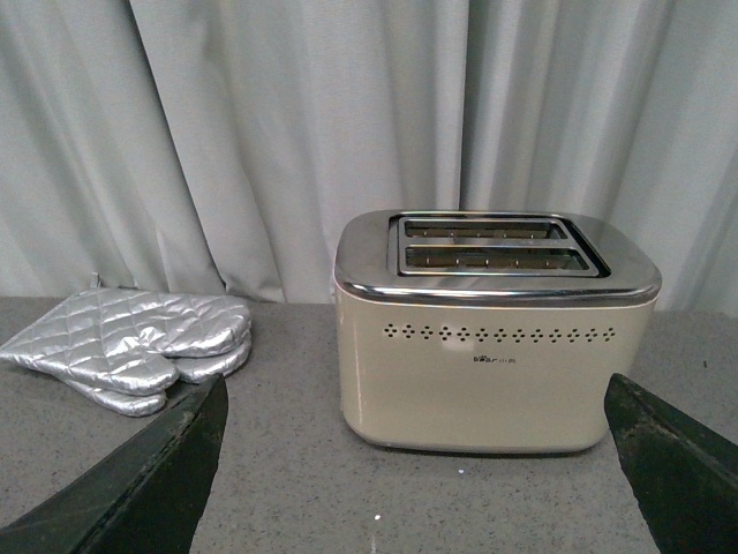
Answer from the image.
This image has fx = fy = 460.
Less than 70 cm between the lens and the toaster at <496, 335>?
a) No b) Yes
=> b
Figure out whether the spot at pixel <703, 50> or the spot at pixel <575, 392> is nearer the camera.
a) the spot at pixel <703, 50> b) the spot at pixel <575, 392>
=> b
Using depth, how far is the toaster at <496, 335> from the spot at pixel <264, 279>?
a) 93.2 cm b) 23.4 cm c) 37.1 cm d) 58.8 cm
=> c
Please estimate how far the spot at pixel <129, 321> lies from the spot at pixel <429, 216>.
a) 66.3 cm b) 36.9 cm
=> b
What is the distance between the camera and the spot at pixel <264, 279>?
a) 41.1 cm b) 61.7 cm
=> b
